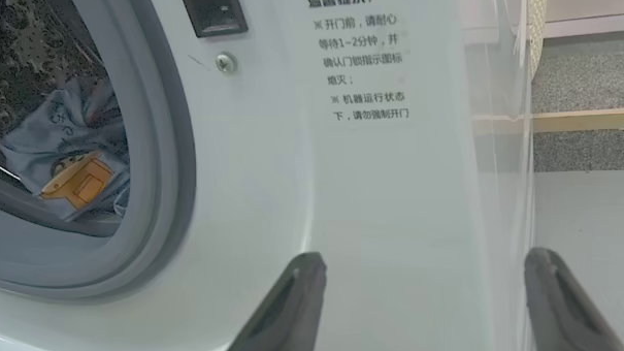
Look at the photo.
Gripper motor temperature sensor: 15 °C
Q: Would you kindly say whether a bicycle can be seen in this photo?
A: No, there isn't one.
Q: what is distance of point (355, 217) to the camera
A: 0.217 meters
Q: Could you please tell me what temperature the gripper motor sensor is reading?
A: The gripper motor temperature sensor is reading 15 °C.
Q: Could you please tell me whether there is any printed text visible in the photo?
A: Yes, there is printed Chinese text on the white surface.
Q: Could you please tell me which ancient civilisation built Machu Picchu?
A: The Inca
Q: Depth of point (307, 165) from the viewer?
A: 0.216 meters
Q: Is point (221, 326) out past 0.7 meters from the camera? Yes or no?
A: no
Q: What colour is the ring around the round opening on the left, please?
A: Grey
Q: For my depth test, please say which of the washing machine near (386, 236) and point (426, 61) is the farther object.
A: the washing machine near (386, 236)
